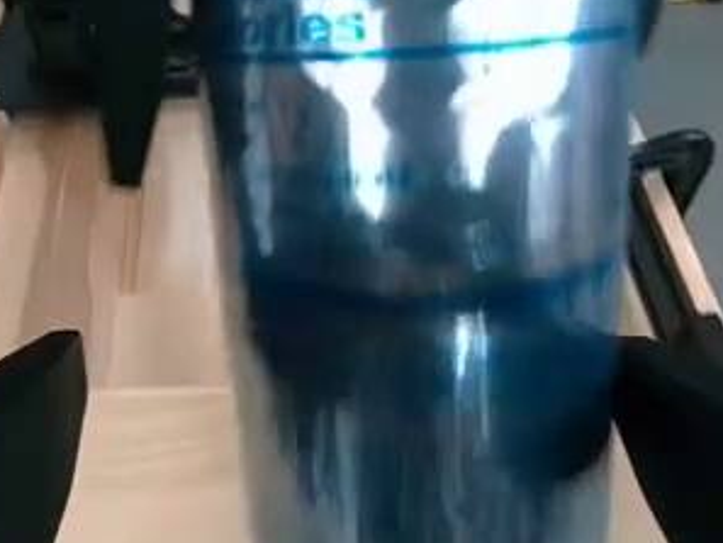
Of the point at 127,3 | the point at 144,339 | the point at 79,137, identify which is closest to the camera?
the point at 127,3

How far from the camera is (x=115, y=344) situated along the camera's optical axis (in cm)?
45.7

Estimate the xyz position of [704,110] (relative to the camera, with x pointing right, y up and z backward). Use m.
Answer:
(0.786, 0.372, -1.866)

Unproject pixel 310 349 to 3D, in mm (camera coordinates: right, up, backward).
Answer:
(-6, -9, -88)

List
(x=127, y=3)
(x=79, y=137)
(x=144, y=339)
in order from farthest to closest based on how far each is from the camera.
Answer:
1. (x=79, y=137)
2. (x=144, y=339)
3. (x=127, y=3)

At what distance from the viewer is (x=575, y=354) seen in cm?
9.2

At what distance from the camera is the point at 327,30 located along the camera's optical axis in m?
0.075

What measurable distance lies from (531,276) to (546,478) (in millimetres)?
26

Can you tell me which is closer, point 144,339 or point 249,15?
point 249,15

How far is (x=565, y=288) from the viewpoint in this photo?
88 millimetres

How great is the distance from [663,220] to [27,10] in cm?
43.7

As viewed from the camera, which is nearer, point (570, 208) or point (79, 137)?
point (570, 208)

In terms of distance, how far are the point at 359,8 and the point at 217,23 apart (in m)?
0.017

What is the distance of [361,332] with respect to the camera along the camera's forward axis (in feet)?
0.280

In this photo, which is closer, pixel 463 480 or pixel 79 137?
pixel 463 480

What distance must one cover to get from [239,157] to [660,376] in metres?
0.056

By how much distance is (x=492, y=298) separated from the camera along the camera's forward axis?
0.278 ft

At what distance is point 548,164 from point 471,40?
16mm

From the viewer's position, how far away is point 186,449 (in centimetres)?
26.9

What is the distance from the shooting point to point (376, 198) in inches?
3.16

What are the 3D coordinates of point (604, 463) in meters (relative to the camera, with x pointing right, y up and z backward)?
(0.030, -0.024, -0.104)

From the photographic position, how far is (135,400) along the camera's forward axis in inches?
10.94

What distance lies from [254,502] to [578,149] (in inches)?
2.36
